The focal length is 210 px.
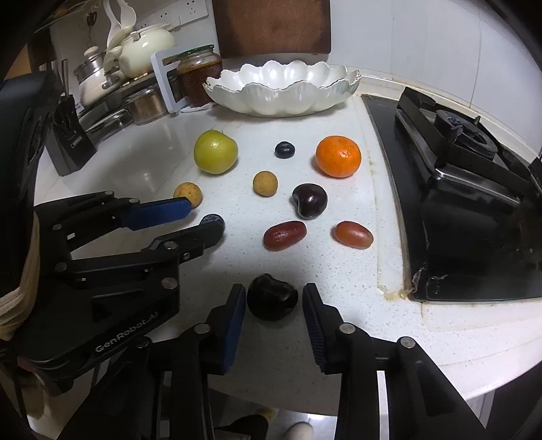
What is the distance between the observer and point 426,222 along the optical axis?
0.478ft

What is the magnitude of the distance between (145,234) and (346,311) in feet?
0.62

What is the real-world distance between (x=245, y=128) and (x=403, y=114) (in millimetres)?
265

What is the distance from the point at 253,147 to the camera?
0.800 ft

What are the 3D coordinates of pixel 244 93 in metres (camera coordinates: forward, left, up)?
(0.232, 0.040, 0.186)

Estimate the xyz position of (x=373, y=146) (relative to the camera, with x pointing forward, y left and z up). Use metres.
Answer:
(0.229, -0.127, 0.111)

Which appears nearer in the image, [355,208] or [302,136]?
[355,208]

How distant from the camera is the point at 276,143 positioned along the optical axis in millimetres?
246

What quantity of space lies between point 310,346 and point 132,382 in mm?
98

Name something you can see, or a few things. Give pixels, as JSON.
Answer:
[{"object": "white teapot", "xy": [145, 50]}, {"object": "dark knife block", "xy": [69, 142]}]

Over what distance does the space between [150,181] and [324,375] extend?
276mm

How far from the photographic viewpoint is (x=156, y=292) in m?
0.07

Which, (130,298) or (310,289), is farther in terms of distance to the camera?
(310,289)

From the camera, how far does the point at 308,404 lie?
88mm

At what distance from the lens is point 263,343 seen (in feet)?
0.38

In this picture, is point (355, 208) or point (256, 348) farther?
point (355, 208)

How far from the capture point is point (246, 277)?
143mm

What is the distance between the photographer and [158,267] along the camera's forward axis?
0.09m
